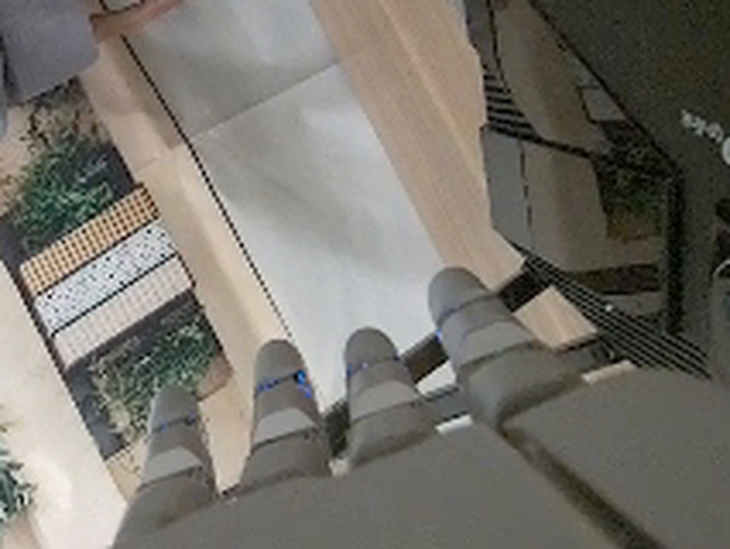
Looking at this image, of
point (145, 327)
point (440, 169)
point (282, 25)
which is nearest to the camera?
point (440, 169)

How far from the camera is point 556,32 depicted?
0.234 m

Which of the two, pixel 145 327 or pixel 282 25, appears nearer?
pixel 145 327

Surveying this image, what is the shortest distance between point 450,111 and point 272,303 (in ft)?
0.748

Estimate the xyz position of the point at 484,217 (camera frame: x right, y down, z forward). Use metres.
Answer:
(0.063, -0.030, 0.475)

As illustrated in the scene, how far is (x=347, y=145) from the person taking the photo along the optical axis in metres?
0.639

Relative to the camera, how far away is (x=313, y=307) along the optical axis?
0.619 meters

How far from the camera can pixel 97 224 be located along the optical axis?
0.605m

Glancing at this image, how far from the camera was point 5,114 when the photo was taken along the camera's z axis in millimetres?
605

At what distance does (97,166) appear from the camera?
23.98 inches

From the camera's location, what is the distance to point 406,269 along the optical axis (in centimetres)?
62.2

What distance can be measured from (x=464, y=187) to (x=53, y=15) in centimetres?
41.8

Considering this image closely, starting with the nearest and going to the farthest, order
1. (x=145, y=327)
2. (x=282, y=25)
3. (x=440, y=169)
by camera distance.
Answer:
(x=440, y=169)
(x=145, y=327)
(x=282, y=25)

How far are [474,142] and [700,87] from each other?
240 millimetres

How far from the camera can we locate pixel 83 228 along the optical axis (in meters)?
0.603

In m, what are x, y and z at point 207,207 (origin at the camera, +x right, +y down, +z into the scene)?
(-0.129, -0.050, 0.615)

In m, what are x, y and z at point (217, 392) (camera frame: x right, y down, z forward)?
(-0.119, 0.088, 0.608)

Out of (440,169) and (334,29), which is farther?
(334,29)

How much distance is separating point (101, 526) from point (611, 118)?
515 millimetres

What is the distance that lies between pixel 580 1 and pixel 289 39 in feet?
1.541

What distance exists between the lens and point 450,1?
381mm

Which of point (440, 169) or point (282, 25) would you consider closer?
point (440, 169)

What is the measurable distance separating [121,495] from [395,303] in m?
0.262
